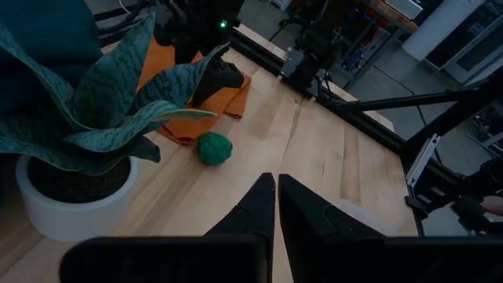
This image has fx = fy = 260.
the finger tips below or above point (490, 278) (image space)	above
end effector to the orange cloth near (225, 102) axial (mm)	403
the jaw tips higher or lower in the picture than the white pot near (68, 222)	higher
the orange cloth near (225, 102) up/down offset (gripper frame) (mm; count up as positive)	-38
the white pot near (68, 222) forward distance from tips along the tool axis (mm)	89
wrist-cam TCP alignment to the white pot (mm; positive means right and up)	-174, -86
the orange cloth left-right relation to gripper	left
